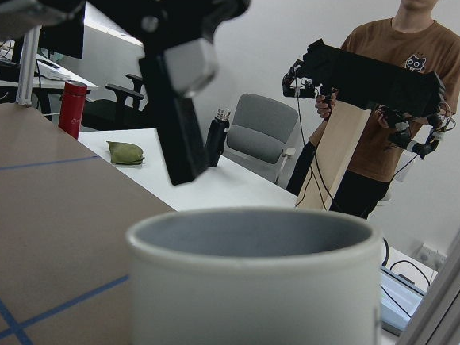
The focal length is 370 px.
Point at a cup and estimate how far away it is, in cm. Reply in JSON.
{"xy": [230, 275], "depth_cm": 10.2}
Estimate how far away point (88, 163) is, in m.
0.914
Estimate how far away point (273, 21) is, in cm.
266.1
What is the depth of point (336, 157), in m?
1.210
